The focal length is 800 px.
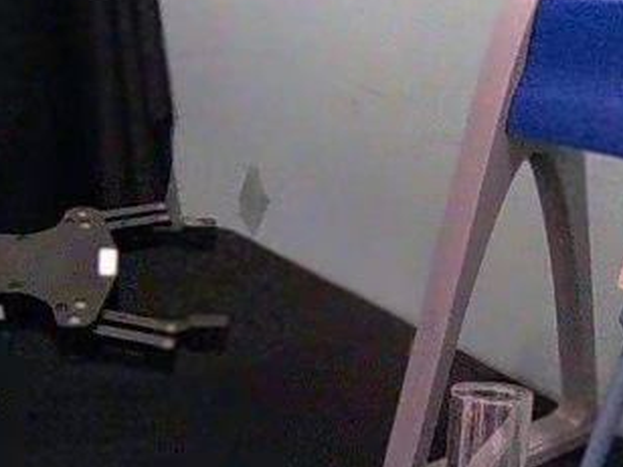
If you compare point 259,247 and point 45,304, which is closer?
point 45,304

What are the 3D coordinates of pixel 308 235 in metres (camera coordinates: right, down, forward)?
(-0.001, 0.003, 0.805)

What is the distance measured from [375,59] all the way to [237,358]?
264 mm

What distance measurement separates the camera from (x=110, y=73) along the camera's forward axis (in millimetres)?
991

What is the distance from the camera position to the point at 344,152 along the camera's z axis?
0.72 metres

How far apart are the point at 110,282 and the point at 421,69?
0.32m

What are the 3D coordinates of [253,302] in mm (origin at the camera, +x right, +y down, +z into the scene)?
(-51, 63, 732)

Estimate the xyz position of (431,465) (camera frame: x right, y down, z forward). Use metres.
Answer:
(0.068, 0.131, 0.435)

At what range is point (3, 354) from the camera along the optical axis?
0.64 m

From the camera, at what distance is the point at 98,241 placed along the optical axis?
41.8 centimetres

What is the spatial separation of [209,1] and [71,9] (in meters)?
0.20

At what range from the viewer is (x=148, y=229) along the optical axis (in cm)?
44.1

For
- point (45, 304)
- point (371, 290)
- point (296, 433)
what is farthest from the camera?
point (371, 290)

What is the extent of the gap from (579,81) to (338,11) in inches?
15.10

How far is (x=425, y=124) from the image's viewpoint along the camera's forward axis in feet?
2.04

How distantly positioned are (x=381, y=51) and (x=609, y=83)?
0.34 m

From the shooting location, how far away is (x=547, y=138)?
0.35 metres

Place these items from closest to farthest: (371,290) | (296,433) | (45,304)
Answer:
(45,304) → (296,433) → (371,290)

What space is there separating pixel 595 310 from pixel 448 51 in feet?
0.71

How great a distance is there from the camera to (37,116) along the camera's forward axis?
0.99m

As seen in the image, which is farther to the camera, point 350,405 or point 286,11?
point 286,11

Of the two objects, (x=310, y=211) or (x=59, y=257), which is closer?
(x=59, y=257)

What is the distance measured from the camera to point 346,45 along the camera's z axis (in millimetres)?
693
